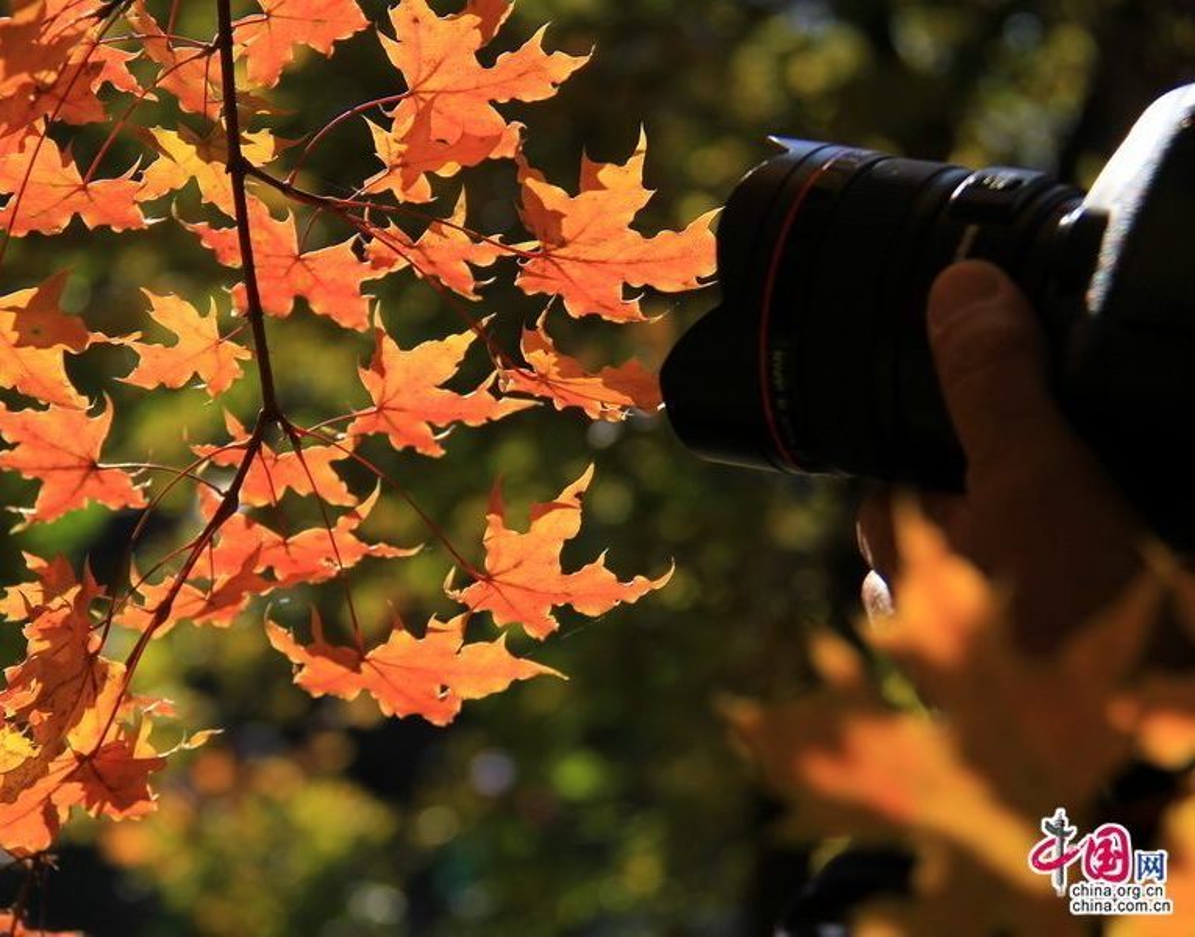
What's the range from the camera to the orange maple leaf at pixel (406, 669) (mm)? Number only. 630
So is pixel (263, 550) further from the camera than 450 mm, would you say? Yes
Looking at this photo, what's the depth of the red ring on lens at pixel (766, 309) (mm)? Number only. 666
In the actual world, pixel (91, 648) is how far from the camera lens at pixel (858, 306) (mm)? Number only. 215
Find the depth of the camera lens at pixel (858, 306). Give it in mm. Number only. 649
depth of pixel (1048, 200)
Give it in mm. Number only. 641
